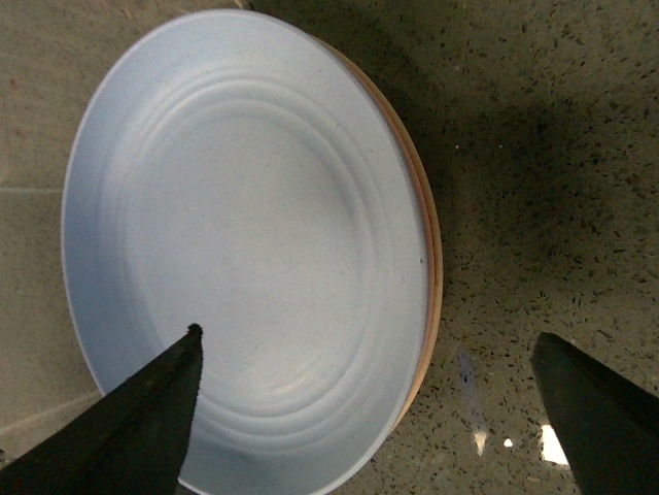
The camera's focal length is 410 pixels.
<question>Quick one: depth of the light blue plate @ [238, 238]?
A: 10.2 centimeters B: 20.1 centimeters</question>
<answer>B</answer>
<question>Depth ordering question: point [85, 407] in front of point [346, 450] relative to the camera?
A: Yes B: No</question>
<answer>B</answer>
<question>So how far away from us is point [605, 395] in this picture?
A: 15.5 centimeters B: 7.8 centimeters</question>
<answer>B</answer>
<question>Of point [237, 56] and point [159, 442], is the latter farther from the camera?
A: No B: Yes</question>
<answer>A</answer>
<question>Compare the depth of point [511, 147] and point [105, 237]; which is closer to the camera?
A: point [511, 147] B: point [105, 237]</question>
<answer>A</answer>
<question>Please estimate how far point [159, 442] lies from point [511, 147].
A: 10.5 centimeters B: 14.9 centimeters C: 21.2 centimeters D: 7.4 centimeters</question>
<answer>B</answer>
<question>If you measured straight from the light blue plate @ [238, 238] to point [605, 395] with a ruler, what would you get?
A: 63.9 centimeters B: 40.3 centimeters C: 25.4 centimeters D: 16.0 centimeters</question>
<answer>D</answer>
